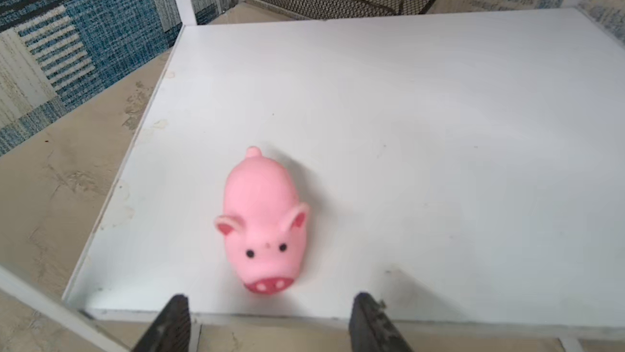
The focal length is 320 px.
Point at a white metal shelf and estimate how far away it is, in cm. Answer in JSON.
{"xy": [464, 146], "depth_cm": 15.7}
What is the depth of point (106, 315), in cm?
12.5
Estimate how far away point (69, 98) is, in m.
0.527
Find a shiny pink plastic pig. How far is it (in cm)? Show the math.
Location: (262, 227)
Edge pixels: (222, 211), (307, 234)
Span in the image = sqrt((307 - 222)^2 + (234 - 211)^2) = 88 px
Real span: about 3.2 cm
Distance = focal length * real span / span in the image = 320 * 3.2 / 88 = 11.6 cm
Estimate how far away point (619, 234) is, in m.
0.123
